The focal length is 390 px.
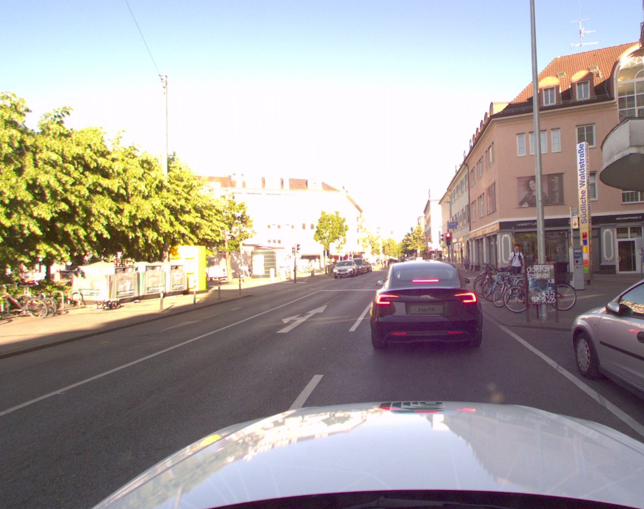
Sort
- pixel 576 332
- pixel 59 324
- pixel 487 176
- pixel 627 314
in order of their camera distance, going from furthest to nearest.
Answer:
pixel 487 176 → pixel 59 324 → pixel 576 332 → pixel 627 314

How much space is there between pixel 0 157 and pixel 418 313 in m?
13.9

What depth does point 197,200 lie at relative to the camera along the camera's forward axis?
2198 cm

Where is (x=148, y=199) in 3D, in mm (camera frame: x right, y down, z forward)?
(-7180, -2350, 18823)

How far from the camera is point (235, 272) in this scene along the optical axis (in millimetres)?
44007

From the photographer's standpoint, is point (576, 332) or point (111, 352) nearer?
point (576, 332)

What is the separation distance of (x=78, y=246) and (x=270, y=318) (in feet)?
30.8

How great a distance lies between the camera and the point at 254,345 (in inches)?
291

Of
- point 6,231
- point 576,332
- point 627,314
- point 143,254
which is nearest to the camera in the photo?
point 627,314

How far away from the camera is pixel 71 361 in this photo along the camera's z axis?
7.61m

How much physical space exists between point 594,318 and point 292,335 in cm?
570

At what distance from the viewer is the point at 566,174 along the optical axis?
22.8 metres

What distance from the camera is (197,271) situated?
2150cm

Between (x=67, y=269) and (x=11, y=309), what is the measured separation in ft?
10.9

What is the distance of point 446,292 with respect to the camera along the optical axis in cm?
554

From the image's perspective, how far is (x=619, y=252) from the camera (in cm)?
2116

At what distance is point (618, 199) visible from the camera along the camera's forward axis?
2106 centimetres

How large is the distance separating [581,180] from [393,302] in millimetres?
14176

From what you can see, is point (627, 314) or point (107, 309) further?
point (107, 309)

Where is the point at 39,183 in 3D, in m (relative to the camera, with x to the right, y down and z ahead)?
(-8.65, -2.22, 14.56)

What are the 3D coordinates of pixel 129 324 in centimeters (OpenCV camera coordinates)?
(-513, 193, 1219)

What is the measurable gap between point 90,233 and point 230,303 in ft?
18.6

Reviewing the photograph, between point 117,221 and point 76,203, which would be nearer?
point 76,203
